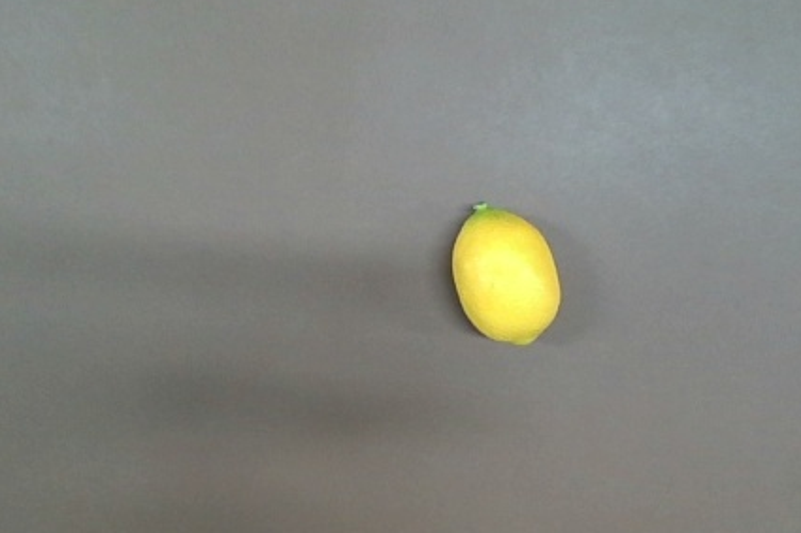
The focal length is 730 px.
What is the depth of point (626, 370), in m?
0.518
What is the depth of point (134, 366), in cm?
53.0
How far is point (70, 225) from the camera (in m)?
0.502
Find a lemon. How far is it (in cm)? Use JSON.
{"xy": [506, 274], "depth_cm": 43.5}
